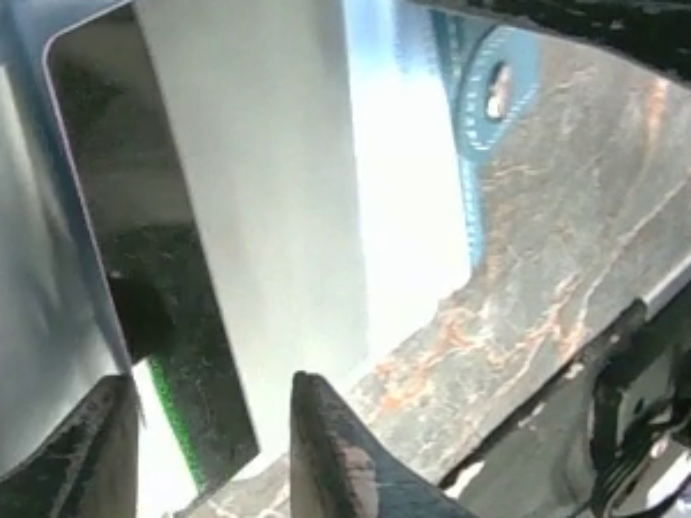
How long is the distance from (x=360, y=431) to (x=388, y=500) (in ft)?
0.071

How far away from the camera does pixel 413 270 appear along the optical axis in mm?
203

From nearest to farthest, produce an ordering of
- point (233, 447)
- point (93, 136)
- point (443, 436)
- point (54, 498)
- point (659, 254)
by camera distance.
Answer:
point (54, 498), point (93, 136), point (233, 447), point (443, 436), point (659, 254)

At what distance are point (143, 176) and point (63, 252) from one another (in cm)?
1.6

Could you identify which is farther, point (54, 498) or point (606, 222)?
point (606, 222)

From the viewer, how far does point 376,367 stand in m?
0.220

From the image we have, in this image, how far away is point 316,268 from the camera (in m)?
0.179

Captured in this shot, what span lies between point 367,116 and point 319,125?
12mm

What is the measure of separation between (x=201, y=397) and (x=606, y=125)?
0.133 meters

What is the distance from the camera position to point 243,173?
15.7 cm

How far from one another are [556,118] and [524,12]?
9.3cm

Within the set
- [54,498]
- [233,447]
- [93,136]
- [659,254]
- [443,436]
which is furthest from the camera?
[659,254]

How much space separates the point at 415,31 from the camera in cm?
17.5

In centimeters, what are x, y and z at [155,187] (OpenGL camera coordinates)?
(-2.8, 1.0, -14.5)

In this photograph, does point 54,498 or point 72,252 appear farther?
point 72,252

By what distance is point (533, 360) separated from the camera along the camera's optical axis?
0.273 meters

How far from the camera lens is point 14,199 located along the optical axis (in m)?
0.133

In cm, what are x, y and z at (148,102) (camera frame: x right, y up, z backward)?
(-2.8, 2.2, -13.9)

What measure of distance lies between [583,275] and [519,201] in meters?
0.048

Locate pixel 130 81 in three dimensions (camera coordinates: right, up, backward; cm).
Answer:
(-3.0, 2.5, -13.6)

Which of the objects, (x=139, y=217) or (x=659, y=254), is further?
(x=659, y=254)

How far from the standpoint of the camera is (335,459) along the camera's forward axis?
10.5 centimetres

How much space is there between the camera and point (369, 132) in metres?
0.177
